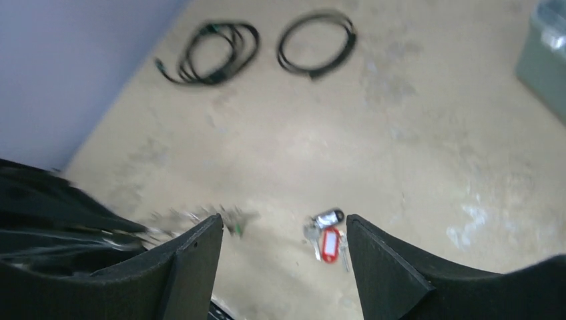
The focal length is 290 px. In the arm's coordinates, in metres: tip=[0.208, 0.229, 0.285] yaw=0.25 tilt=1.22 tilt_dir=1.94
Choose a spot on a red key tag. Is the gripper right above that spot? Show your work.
Red key tag: pixel (331, 240)
Going straight down, the gripper lands at: (350, 256)
Offset right in the picture ≈ -0.025 m
Offset up in the picture ≈ 0.022 m
Picture right, in the arm's axes = (cos(yaw), sin(yaw)) = (cos(0.25), sin(0.25)) = (0.969, 0.247)
Picture up, in the arm's axes = (-sin(yaw), cos(yaw)) = (-0.247, 0.969)
Move = offset right × picture right + offset up × picture up = -0.025 × (0.969, 0.247) + 0.022 × (-0.247, 0.969) = (-0.030, 0.015) m
Goal = tip + move = (0.208, 0.229) + (-0.030, 0.015) = (0.178, 0.244) m
Distance to move = √((-0.030)² + 0.015²) = 0.034 m
Lined up (within 0.02 m)? 0.034 ≥ 0.02, so no
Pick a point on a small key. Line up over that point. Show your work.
Small key: pixel (311, 231)
Going straight down, the gripper lands at: (350, 256)
Offset right in the picture ≈ -0.055 m
Offset up in the picture ≈ 0.036 m
Picture right, in the arm's axes = (cos(yaw), sin(yaw)) = (cos(0.25), sin(0.25)) = (0.969, 0.247)
Picture up, in the arm's axes = (-sin(yaw), cos(yaw)) = (-0.247, 0.969)
Move = offset right × picture right + offset up × picture up = -0.055 × (0.969, 0.247) + 0.036 × (-0.247, 0.969) = (-0.062, 0.021) m
Goal = tip + move = (0.208, 0.229) + (-0.062, 0.021) = (0.146, 0.250) m
Distance to move = √((-0.062)² + 0.021²) = 0.065 m
Lined up before the move (within 0.02 m)? 0.065 ≥ 0.02, so no
